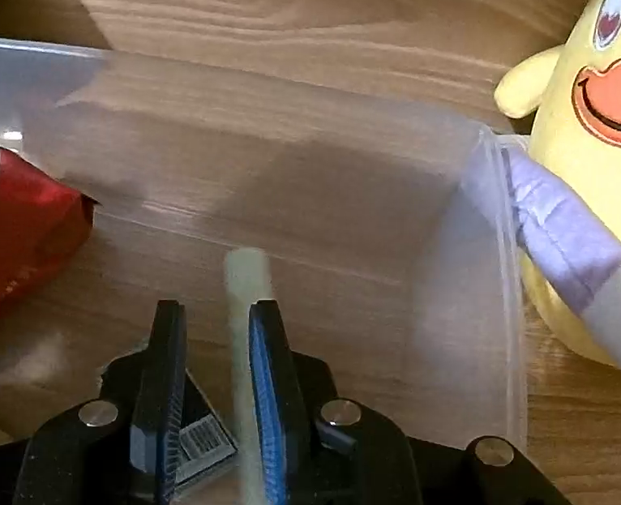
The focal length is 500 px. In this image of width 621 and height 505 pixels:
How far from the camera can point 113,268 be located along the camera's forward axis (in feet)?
0.623

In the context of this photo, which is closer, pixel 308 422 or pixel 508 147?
pixel 308 422

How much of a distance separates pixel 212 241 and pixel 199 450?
0.090 metres

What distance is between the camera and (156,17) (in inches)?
9.65

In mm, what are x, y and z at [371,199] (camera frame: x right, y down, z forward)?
(24, -20, 190)

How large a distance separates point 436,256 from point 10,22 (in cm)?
28.0

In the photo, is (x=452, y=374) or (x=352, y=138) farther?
(x=352, y=138)

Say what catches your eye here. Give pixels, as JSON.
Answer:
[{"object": "pale green tube", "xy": [250, 292]}]

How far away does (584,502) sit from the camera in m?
0.161

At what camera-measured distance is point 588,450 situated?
0.176m

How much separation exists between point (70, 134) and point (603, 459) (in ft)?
0.864

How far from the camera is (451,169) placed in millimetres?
174

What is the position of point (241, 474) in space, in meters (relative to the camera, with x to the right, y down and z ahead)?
(-0.019, 0.073, 0.151)

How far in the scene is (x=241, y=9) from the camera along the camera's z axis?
239 millimetres

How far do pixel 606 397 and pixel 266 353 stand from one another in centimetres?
17.7

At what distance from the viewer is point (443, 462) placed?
79 millimetres

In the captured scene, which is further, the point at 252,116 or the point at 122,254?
the point at 122,254

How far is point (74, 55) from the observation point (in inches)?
5.99
